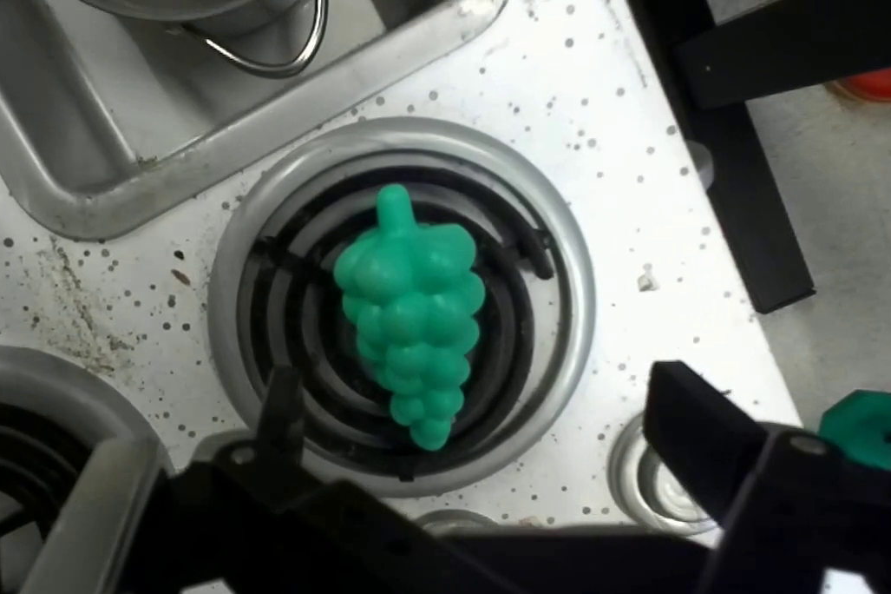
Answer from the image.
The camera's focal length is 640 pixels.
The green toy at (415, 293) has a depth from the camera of 18 centimetres.
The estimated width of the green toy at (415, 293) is 4 centimetres.
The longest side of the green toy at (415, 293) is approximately 8 centimetres.
